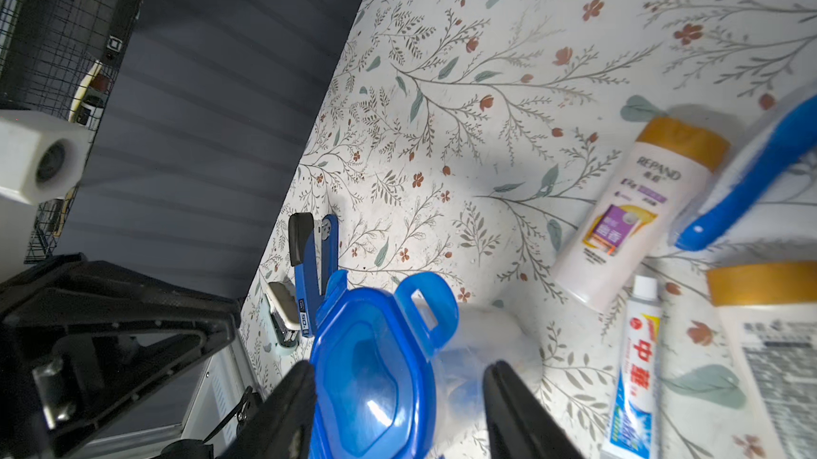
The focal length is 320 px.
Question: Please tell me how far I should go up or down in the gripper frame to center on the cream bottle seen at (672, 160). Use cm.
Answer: Up 2.1 centimeters

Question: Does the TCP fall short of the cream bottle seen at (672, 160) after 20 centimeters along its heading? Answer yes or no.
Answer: No

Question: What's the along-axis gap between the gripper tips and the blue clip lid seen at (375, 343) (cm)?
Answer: Roughly 4.5 centimeters

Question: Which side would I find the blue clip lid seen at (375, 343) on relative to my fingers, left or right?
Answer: Left

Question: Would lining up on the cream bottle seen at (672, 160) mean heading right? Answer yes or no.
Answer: Yes

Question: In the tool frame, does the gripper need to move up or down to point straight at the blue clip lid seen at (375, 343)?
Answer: Down

